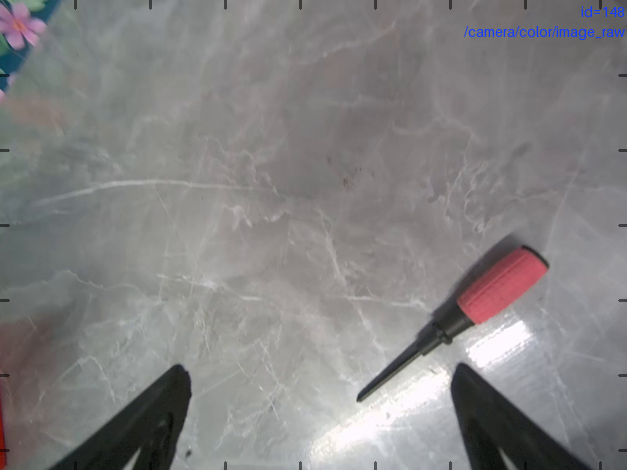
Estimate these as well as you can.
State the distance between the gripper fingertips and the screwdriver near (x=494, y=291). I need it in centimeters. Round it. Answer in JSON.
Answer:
{"answer_cm": 13}
